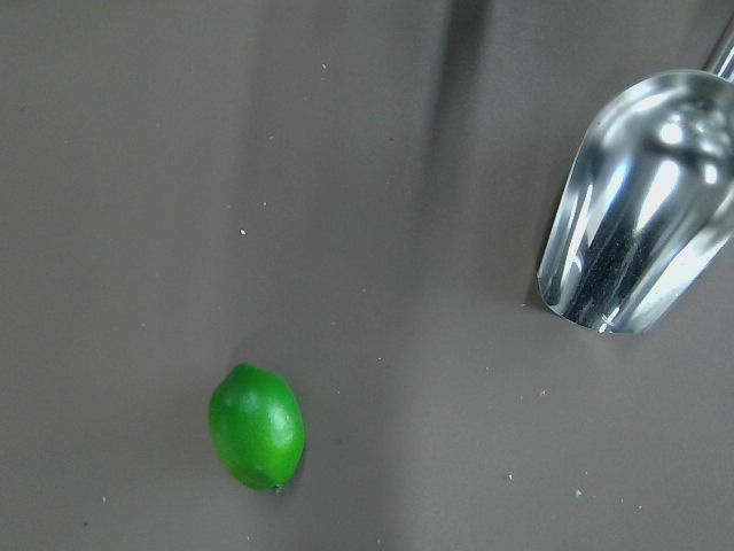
Seen from the camera, pixel (234, 534) lies at a depth of 34 centimeters.
Between pixel (254, 447) and pixel (25, 480), the one more in the foreground is pixel (254, 447).
From where the picture was taken, pixel (336, 406) is about 33 centimeters away.
The depth of pixel (218, 101) is 35 centimeters.
